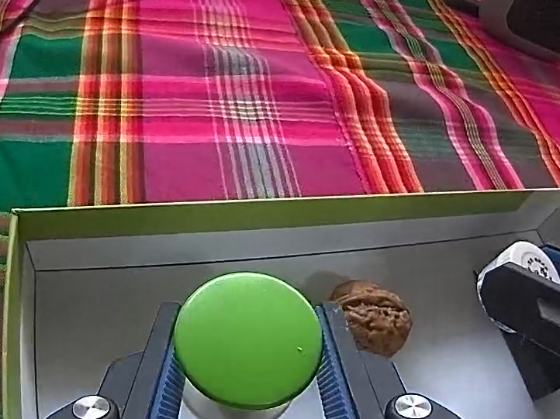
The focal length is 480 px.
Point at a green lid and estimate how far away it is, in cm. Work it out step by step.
Position in the image: (247, 339)
Edge pixels: (172, 341), (322, 341)
Apparent span = 322 - 172 = 150 px
Physical span ≈ 3.3 cm
Depth = focal length · physical span / apparent span = 480 · 3.3 / 150 = 10.6 cm
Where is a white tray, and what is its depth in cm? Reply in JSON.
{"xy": [250, 242], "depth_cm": 16.2}
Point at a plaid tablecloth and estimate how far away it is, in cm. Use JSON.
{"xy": [211, 72], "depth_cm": 23.2}
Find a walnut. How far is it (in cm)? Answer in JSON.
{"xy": [371, 316], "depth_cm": 14.3}
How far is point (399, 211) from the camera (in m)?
0.169
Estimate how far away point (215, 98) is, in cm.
22.4
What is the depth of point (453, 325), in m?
0.173
